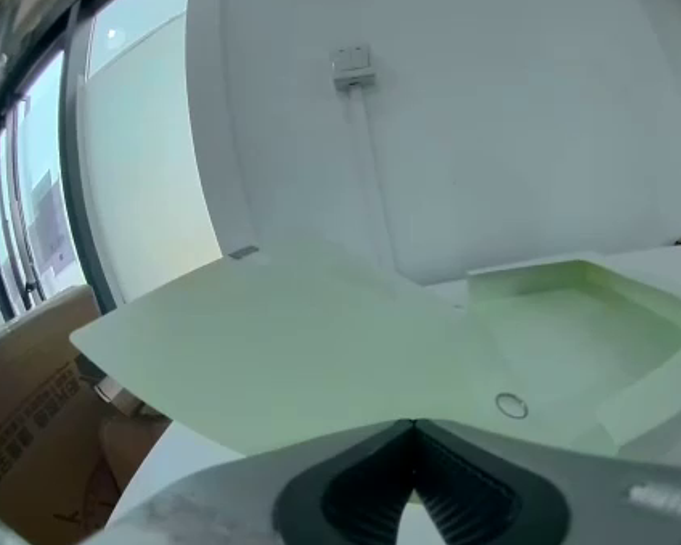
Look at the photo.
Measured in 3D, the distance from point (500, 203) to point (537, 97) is 29.8cm.
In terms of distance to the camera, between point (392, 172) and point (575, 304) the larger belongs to point (392, 172).
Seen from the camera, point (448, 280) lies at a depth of 52.9cm.
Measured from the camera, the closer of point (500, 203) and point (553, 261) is point (553, 261).
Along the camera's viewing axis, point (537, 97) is 39.7cm out.
